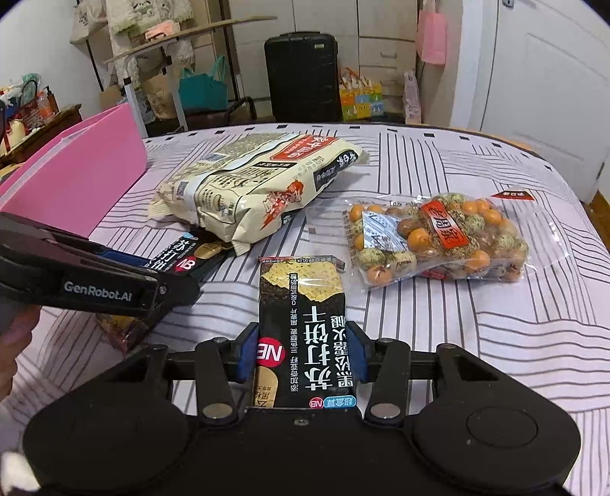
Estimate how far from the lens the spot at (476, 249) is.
The spot at (476, 249) sits 6.6 inches from the camera.
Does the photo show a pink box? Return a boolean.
true
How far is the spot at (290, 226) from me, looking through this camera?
From the viewpoint of this photo, the spot at (290, 226) is 9.4 inches away.
